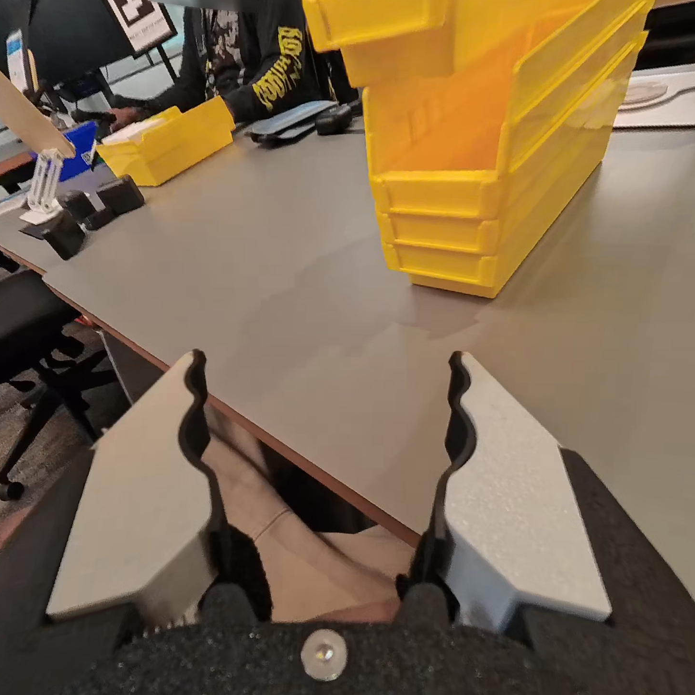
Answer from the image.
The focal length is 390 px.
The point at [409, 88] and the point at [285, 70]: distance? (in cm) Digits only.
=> 117.6
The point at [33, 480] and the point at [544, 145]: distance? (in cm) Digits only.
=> 167.6
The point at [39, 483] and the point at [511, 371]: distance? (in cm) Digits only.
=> 158.4
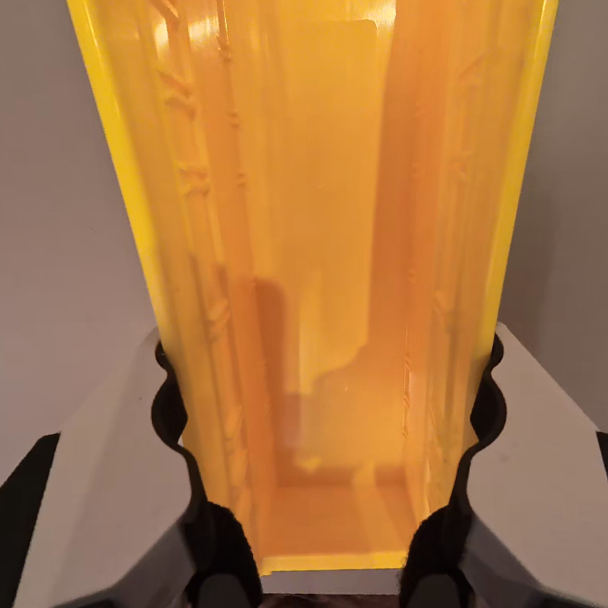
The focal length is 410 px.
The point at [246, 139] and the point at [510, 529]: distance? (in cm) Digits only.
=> 19.6
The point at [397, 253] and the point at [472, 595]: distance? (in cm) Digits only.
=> 16.7
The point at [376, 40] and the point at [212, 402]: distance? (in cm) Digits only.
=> 17.1
